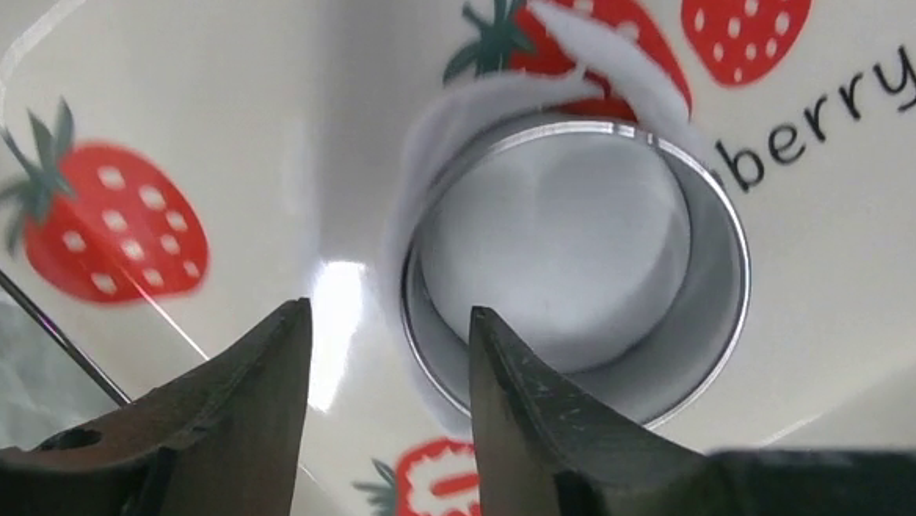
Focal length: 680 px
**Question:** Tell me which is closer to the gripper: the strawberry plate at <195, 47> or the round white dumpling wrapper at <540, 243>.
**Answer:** The round white dumpling wrapper

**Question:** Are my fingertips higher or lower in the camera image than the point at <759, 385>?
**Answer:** Higher

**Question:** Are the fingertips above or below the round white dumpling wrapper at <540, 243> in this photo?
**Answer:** Below

